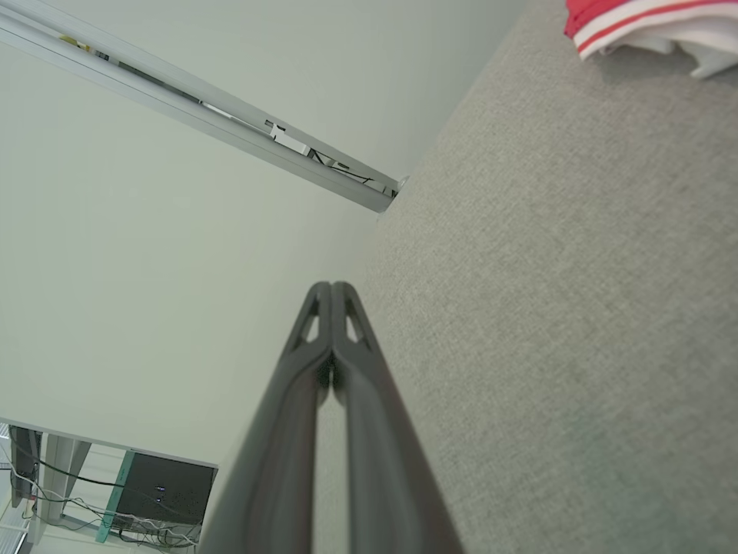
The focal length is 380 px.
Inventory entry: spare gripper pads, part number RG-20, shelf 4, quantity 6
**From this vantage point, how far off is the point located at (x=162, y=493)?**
roughly 58.8 inches

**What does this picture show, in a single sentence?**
It shows a gripper with its fingers together above a grey textured surface, with a piece of striped cloth at the edge and pale panels and cables off to the left.

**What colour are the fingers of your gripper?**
My gripper's fingers are grey.

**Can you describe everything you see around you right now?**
My closed gripper is pointing out over a flat surface covered in grey, fabric-like material, with part of a red and white striped cloth item at the upper right. On the left are pale, plain panels with a long channel between them that holds some wiring. In the lower left corner there is a dark panel with cables around it.

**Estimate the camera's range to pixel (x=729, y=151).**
roughly 5.4 inches

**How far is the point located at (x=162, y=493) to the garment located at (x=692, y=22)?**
roughly 76.7 inches

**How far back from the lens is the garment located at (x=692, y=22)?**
roughly 5.3 inches

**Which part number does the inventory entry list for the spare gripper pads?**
Part number RG-20

